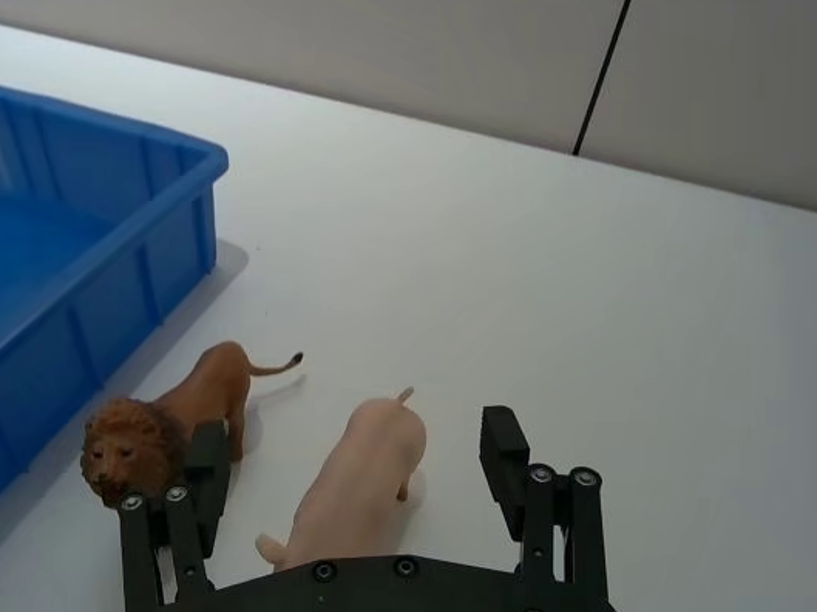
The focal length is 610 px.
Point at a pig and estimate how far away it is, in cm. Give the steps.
Position in the image: (345, 515)
Opposite edges: (323, 464), (393, 517)
Size in the image = sqrt((393 - 323)^2 + (517 - 464)^2) = 88 px
True size: about 2.9 cm
Distance = focal length * true size / size in the image = 610 * 2.9 / 88 = 20.1 cm
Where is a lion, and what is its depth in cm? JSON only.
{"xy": [135, 444], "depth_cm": 18.4}
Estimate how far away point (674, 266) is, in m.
0.379
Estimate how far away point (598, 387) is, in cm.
29.9
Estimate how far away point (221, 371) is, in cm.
23.1
